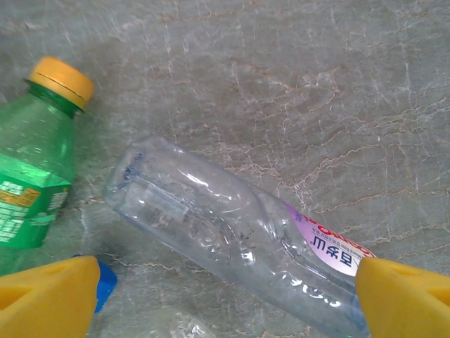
1. Tell me where the green bottle is, measured from the fingertips: x, y, z in m, camera axes x right, y down, z forward.
[-0.097, -0.056, 0.045]
